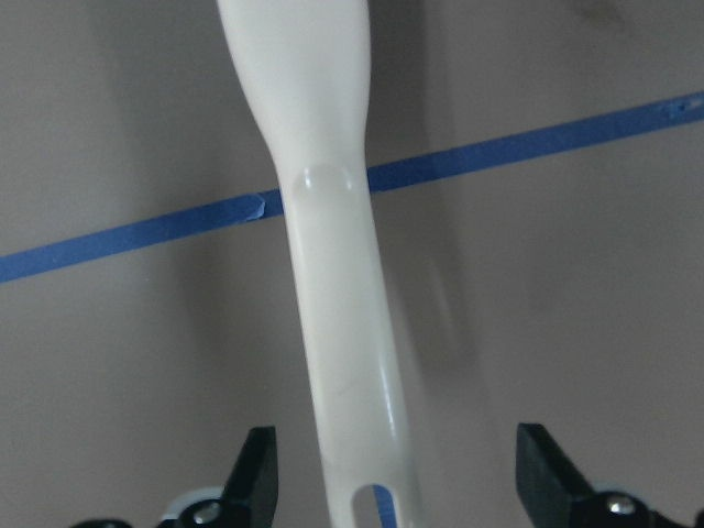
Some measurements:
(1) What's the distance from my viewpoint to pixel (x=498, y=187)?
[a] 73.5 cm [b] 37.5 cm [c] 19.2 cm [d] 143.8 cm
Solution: c
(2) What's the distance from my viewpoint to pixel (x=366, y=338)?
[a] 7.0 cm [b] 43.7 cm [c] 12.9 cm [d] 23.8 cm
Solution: c
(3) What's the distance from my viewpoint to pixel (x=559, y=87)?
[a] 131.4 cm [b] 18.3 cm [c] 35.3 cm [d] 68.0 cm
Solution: b
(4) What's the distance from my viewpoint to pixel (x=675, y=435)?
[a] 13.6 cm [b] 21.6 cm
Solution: b
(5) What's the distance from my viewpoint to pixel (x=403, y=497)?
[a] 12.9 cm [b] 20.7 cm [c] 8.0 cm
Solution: a
